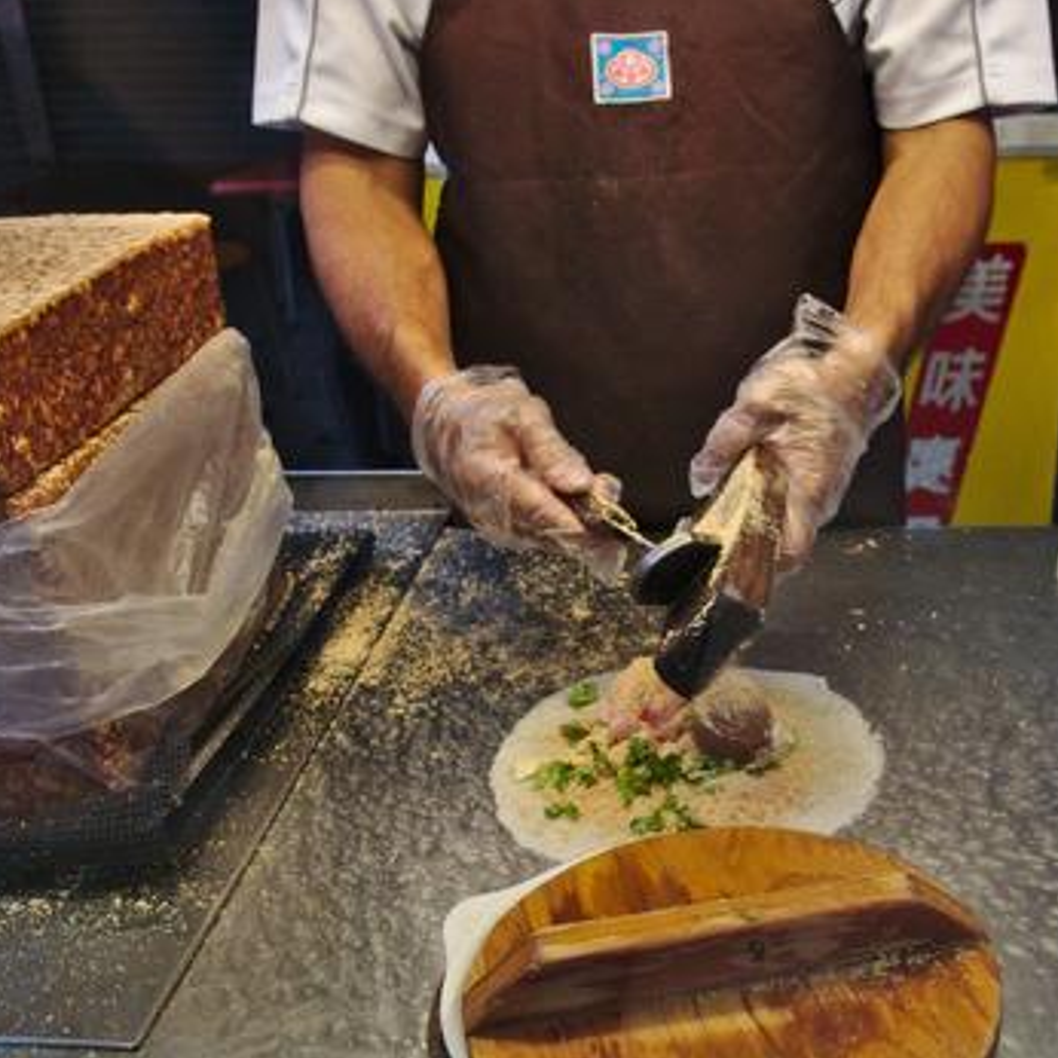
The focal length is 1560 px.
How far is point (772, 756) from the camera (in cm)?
105.4
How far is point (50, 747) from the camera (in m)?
0.96
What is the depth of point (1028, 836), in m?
0.97
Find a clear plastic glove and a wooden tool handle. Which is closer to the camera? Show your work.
Clear plastic glove: pixel (805, 420), depth ≈ 108.0 cm
Wooden tool handle: pixel (713, 946), depth ≈ 60.5 cm
Comparison: 60.5 < 108.0
Closer to the camera: wooden tool handle
